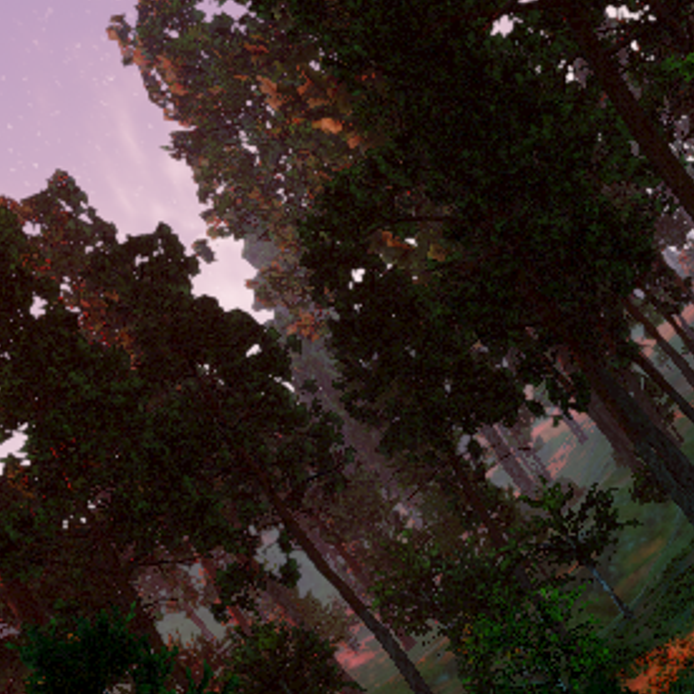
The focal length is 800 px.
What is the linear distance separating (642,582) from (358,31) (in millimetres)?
31411

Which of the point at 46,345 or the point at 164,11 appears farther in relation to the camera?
the point at 164,11

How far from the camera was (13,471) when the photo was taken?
125 feet

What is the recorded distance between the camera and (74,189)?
64890 millimetres

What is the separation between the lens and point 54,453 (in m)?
38.7

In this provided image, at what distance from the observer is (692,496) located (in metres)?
31.1

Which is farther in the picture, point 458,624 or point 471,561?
point 471,561

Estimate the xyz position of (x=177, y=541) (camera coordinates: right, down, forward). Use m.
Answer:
(-8.22, 10.01, 41.77)

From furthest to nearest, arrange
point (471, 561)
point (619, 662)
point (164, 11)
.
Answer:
1. point (164, 11)
2. point (471, 561)
3. point (619, 662)

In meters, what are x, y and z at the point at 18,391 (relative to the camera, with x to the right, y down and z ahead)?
(-12.53, 2.13, 35.27)

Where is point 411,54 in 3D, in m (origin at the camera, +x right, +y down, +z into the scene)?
(2.73, -10.59, 32.28)

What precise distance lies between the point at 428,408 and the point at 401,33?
15032mm

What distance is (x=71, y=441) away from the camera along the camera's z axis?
38.3m

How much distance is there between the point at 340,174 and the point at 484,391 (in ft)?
38.6

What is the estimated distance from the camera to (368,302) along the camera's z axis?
4019 centimetres

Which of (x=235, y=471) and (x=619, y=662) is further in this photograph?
(x=235, y=471)

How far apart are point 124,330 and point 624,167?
36963mm

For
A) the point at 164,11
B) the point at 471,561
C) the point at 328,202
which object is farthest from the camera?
the point at 164,11

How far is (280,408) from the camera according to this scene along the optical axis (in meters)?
43.8

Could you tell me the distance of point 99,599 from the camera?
4856 centimetres

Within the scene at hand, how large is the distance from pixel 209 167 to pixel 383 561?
124ft

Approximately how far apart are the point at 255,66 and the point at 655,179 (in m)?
49.2

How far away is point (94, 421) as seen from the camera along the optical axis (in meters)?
37.9
